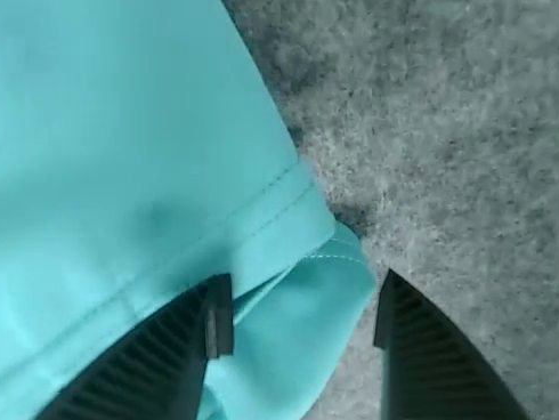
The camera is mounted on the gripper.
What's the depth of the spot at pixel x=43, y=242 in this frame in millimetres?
Estimated at 135mm.
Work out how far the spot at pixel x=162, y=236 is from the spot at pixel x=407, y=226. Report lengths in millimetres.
About 91mm, straight-line.
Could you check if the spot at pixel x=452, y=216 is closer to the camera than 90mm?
no
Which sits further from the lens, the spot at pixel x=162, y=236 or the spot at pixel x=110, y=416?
The spot at pixel x=162, y=236 is more distant.
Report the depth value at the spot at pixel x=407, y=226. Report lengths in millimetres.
I'd say 187mm.
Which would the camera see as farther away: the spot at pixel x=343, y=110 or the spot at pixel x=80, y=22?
My answer is the spot at pixel x=343, y=110.
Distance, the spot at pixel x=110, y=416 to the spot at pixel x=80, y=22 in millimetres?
I'd say 84mm.
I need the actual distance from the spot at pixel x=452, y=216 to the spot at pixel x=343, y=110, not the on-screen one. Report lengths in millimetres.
About 58mm, straight-line.
